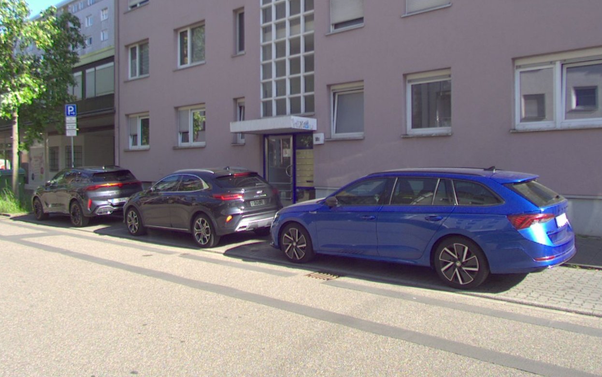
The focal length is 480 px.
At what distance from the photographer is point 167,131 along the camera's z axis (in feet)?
56.7

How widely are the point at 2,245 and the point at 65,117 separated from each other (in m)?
8.90

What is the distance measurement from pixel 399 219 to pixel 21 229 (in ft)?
36.2

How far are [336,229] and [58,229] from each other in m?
9.31

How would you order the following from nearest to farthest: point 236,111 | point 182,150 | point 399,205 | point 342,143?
1. point 399,205
2. point 342,143
3. point 236,111
4. point 182,150

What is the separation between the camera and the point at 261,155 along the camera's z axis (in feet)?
47.4

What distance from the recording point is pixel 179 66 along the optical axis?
1715cm

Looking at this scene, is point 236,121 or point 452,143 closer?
point 452,143

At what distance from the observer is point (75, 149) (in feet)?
91.0

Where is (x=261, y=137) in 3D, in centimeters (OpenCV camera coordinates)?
(-120, -150, 1440)

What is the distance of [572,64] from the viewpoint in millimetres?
9464

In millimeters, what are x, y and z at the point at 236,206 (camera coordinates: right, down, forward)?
(-1215, 321, 9094)

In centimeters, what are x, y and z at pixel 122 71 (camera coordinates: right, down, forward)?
(-728, -465, 1921)

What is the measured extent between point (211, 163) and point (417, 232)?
10.5 m

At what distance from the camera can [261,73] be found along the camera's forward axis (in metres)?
14.4

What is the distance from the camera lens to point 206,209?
360 inches

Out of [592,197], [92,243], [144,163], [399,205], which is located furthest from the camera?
[144,163]

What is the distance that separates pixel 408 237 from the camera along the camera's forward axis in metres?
6.54

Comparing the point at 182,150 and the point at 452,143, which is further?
the point at 182,150

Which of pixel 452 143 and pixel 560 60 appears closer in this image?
pixel 560 60

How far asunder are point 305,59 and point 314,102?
121cm

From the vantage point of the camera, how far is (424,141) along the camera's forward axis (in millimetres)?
11021

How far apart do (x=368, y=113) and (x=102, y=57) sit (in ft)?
57.9
